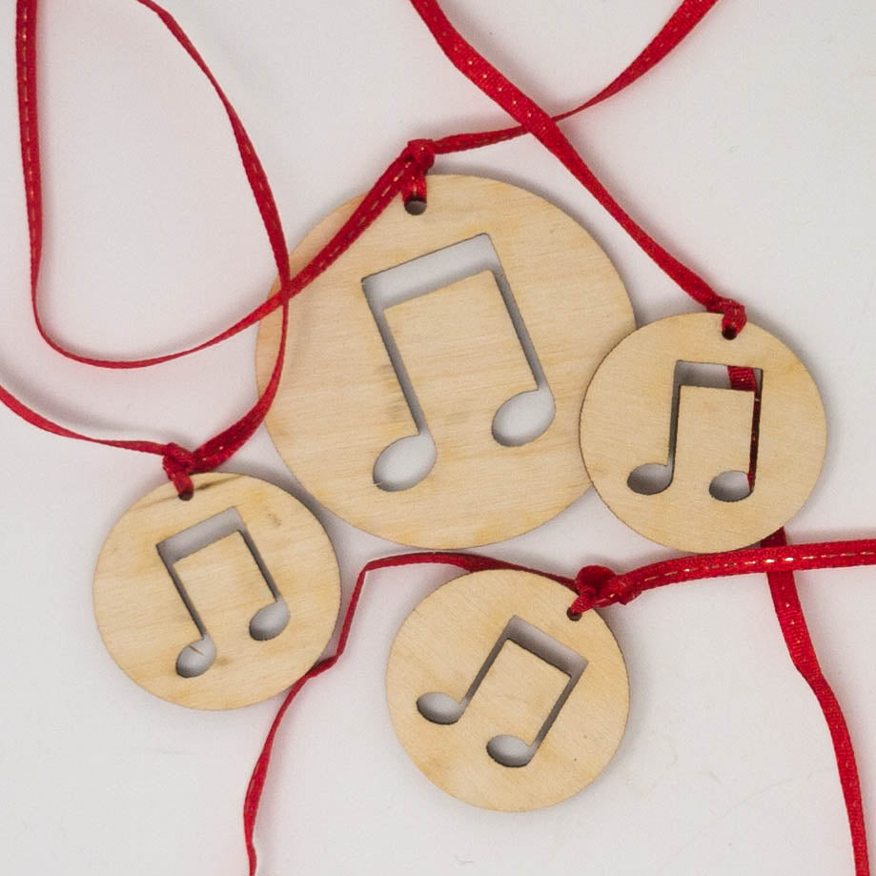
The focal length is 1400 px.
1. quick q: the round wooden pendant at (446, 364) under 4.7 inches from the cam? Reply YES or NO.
NO
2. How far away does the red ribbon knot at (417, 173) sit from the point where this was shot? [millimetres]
203
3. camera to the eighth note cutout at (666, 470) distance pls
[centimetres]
20.8
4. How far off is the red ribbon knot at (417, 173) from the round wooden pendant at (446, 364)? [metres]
0.028
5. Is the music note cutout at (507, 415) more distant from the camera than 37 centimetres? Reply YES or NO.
NO
